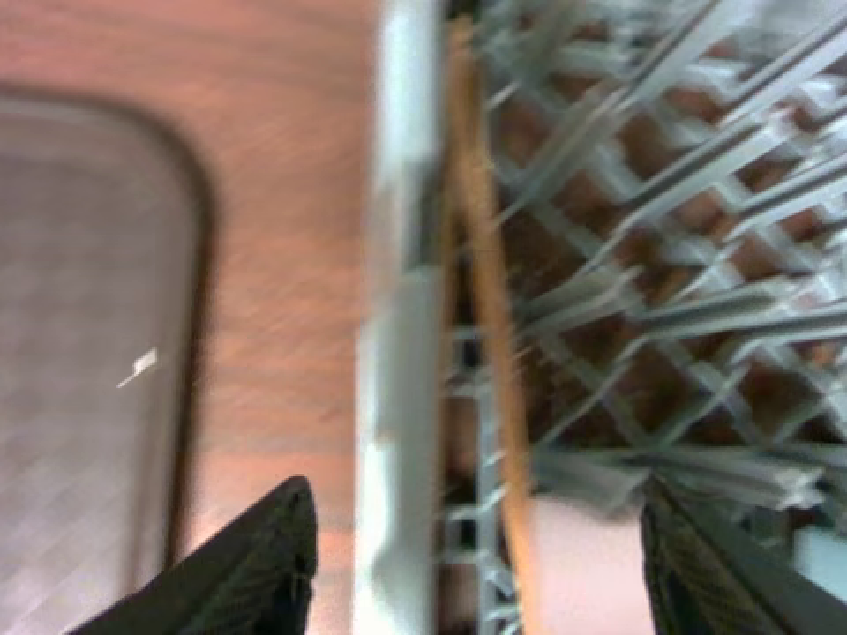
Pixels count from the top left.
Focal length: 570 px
Prompt: Compute the distance along the gripper's forward axis from the finger tips to the dark brown tray @ (59,223).
(a) 5.1 in
(b) 2.6 in
Response: a

Prompt: Estimate the sideways and vertical offset of the dark brown tray @ (59,223) from the gripper's line of sight.
(a) 5.9 in right, 0.6 in up
(b) 5.9 in left, 0.6 in up
Response: b

